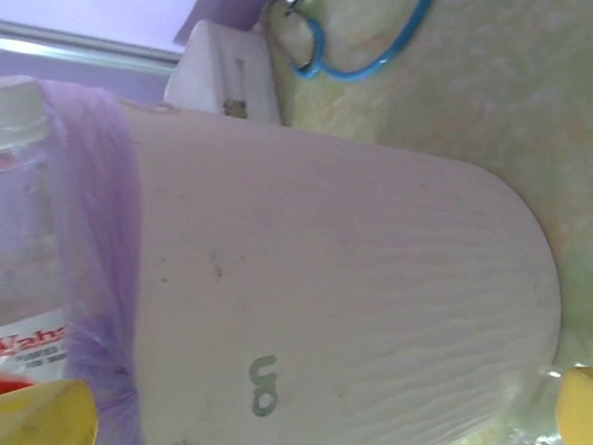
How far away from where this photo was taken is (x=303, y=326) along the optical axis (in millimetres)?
182

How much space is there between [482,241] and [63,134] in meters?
0.22

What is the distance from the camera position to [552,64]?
319 mm

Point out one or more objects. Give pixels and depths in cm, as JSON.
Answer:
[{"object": "bin wall", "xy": [337, 307], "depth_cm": 19.3}]

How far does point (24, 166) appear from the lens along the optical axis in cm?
15.3

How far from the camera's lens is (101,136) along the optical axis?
163 millimetres

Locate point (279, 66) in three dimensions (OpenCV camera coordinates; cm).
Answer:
(-2.3, -21.4, 65.4)

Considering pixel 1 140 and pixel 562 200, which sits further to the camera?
pixel 562 200

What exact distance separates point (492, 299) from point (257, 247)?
0.15m

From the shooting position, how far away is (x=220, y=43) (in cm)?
63.5

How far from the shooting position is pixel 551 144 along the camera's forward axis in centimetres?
32.1

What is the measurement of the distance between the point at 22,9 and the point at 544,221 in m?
0.76

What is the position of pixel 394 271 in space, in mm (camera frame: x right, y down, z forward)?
(44, 22, 217)

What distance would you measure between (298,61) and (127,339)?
52.5 centimetres

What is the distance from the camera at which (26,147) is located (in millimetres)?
152

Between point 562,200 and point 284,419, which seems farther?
point 562,200

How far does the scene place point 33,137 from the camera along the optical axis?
151 millimetres

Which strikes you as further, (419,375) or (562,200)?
(562,200)
